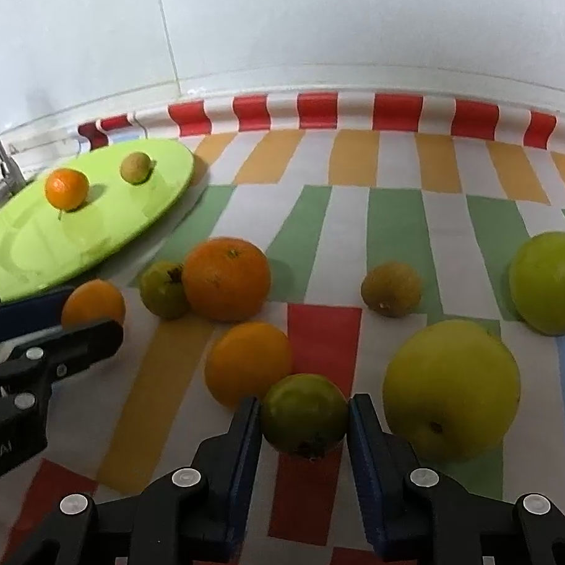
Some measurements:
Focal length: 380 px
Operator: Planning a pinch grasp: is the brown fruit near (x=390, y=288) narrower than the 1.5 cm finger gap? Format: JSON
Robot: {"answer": false}
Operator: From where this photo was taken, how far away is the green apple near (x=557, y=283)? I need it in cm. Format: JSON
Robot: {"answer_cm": 13.9}
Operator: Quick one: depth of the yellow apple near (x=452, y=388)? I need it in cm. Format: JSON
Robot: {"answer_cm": 10.6}
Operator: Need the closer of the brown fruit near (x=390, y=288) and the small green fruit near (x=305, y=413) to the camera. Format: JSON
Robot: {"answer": "small green fruit"}
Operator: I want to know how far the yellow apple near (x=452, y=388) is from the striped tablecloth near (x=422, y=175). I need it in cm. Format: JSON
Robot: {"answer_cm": 20.8}
